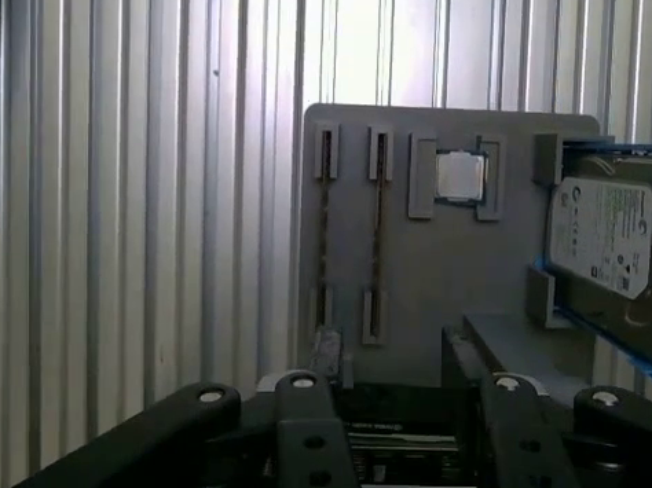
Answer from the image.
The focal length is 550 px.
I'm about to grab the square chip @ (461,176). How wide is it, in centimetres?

3.1cm

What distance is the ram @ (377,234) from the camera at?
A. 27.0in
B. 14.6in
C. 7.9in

B.

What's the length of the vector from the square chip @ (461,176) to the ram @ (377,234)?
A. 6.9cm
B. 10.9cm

A.

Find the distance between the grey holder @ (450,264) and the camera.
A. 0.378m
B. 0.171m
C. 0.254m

A.

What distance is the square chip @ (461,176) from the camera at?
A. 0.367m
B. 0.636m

A.

